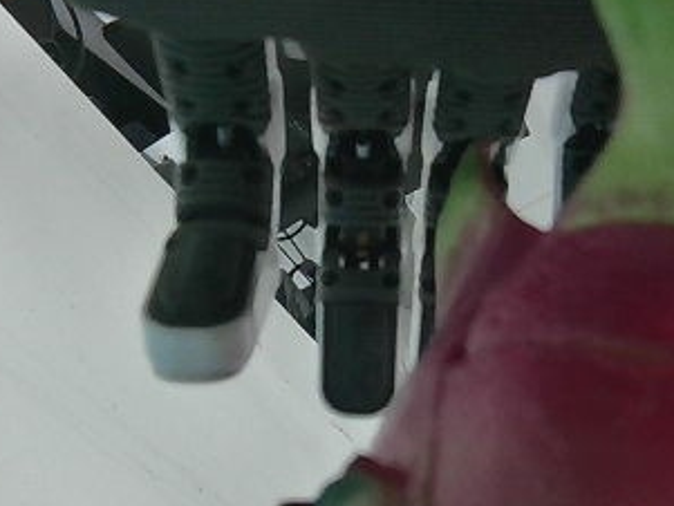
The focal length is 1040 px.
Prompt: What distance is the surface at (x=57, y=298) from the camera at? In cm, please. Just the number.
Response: 67.0

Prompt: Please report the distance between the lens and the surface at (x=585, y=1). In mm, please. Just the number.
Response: 93

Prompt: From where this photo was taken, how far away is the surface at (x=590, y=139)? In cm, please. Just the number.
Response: 17.2

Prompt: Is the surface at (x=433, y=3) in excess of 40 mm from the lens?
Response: Yes

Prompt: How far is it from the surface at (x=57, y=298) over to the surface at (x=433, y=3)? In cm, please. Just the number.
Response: 60.8

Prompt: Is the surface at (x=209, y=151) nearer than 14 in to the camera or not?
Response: Yes

